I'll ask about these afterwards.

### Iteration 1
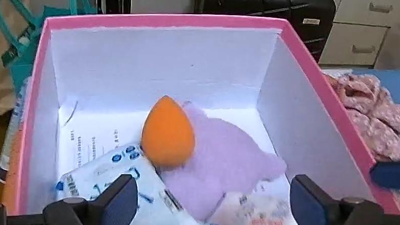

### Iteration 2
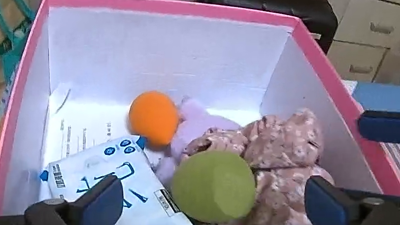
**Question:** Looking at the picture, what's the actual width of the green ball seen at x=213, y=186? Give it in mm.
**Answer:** 46mm

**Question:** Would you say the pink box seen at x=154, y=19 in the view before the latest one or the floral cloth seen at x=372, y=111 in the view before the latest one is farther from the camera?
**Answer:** the floral cloth

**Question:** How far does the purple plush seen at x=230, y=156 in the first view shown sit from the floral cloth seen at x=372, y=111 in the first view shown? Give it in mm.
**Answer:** 185mm

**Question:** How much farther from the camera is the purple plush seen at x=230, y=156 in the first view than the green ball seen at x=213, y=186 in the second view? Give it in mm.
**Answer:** 116mm

